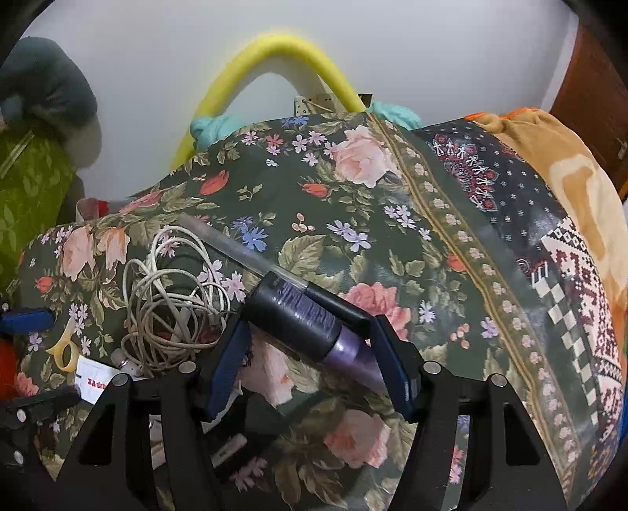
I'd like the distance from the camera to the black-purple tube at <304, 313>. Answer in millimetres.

The depth is 104 mm.

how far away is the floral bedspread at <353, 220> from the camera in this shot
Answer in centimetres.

Somewhere near 16.3 cm.

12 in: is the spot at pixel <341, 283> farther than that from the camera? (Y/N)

N.

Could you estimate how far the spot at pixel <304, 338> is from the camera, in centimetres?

10.2 cm or so.

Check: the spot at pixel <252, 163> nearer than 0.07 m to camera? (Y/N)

N.

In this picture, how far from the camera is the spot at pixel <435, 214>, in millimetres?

Around 185 mm.

